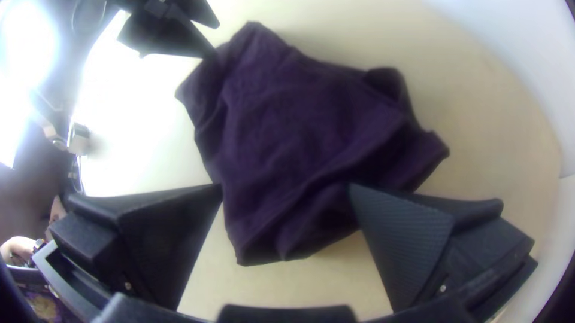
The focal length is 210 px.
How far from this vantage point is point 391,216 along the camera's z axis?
2.57 inches

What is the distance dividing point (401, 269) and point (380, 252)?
17mm

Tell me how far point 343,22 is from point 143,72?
1.302 ft

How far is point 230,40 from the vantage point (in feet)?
0.74

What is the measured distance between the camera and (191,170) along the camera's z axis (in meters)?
0.25

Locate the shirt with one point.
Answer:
(287, 132)

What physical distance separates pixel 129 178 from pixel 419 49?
50.8 centimetres

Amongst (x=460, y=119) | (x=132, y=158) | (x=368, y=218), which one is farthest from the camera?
(x=132, y=158)

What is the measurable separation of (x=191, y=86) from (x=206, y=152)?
81mm

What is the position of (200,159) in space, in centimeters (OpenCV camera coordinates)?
(-11.5, 2.9, 25.3)

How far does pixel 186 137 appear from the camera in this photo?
10.54 inches

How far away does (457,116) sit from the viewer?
0.20 m

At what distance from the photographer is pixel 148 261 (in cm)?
4.6

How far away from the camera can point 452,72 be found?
0.689 feet

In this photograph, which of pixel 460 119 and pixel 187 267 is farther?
pixel 460 119

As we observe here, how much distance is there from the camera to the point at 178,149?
0.27 metres

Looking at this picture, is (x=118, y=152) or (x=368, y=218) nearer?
(x=368, y=218)

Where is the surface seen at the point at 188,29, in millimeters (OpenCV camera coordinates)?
(-88, -95, 148)
